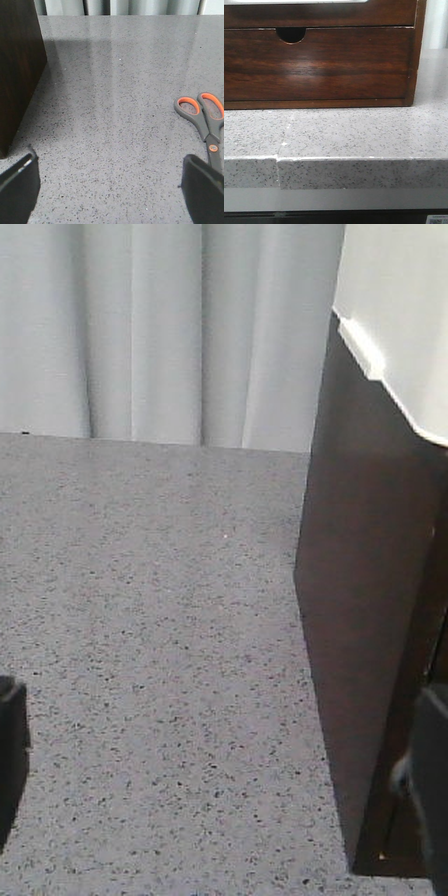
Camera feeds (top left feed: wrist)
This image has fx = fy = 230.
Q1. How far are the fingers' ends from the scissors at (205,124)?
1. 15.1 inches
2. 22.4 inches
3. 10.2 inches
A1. 3

